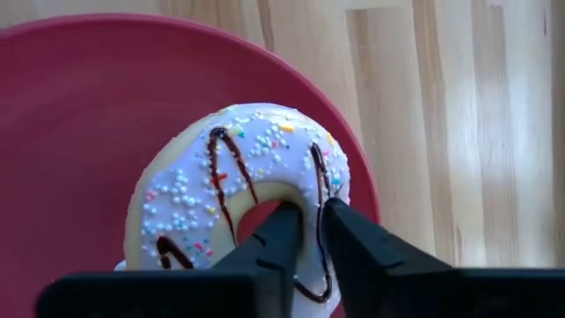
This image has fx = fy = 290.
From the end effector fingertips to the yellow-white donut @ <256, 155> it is thirty-four millimetres.
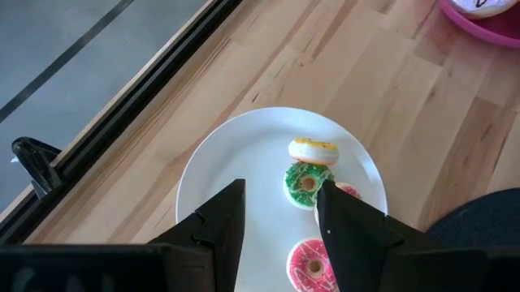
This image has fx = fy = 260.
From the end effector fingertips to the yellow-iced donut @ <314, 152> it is one hundred fifty-six millimetres.
